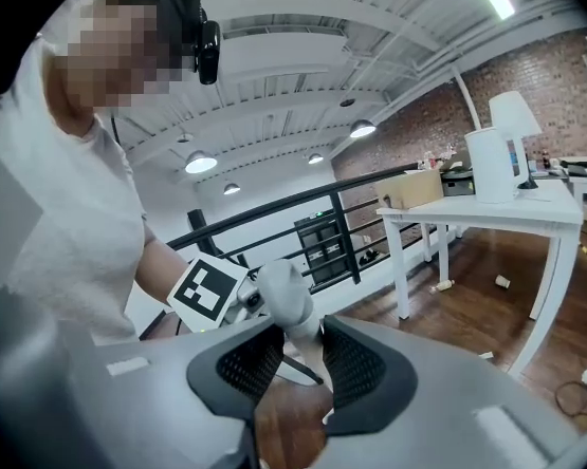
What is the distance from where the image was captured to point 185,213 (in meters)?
4.382

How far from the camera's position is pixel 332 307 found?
128.5 cm

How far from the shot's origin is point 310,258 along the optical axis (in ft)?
24.715

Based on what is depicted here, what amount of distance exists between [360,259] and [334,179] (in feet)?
12.197

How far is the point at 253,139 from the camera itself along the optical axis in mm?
4215

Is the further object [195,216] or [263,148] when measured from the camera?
[263,148]

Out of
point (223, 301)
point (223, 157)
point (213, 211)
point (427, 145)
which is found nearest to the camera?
point (223, 301)

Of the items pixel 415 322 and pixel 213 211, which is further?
pixel 213 211

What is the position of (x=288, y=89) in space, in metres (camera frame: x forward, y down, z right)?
(2.439, -2.758, -0.141)

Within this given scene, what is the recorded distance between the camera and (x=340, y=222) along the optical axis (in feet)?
4.149

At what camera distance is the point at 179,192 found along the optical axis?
428.7cm

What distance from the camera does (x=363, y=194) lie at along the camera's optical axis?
5.646 meters

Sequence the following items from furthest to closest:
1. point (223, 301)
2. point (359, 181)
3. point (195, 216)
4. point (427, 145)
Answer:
point (427, 145) → point (195, 216) → point (359, 181) → point (223, 301)

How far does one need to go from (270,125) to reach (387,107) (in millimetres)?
2977

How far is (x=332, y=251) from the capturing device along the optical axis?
306.36 inches

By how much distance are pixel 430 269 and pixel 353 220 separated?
6014 mm

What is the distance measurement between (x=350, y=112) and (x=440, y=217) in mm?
4925

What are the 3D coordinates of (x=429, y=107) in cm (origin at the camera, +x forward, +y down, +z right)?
(209.1, -263.8, 273.1)

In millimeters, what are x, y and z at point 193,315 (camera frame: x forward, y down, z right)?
(145, 84, -107)

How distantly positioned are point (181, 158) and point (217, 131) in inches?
55.22

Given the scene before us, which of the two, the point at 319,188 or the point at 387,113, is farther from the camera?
the point at 387,113

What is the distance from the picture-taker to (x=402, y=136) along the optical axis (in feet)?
10.173

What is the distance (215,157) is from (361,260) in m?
6.142
